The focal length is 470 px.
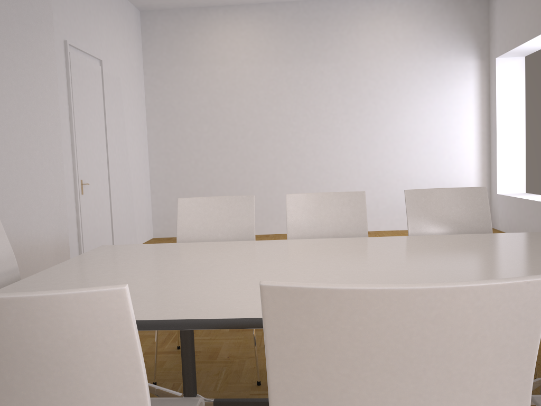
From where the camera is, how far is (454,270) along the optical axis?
1.63 m

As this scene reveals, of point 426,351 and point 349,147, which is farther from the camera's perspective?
point 349,147

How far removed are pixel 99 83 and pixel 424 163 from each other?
4.66 m

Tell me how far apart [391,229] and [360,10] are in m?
3.30

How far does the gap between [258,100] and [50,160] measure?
143 inches

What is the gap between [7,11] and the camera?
11.8 feet

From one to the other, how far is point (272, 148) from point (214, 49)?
173 cm

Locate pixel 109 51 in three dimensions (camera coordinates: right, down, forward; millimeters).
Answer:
(-2046, -1800, 5957)

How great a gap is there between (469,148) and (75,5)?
5.59 meters

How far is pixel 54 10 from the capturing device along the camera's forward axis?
4642 millimetres

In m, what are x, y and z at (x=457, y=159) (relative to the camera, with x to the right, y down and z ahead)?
(2.80, -0.50, 7.00)

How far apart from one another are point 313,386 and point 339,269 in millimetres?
892

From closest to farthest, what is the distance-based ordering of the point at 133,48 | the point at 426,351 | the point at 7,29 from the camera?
1. the point at 426,351
2. the point at 7,29
3. the point at 133,48

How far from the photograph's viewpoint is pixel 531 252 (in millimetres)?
1867

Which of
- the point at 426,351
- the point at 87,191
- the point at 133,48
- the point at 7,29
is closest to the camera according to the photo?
the point at 426,351

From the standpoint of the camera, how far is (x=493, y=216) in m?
6.95

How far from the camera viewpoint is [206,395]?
2290 mm

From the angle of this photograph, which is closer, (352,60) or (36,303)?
(36,303)

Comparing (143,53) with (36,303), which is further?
(143,53)

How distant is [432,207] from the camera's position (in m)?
2.75

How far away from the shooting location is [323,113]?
709 centimetres

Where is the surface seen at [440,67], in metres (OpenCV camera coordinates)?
(2.52, -1.85, 6.93)

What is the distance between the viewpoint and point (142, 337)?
123 inches
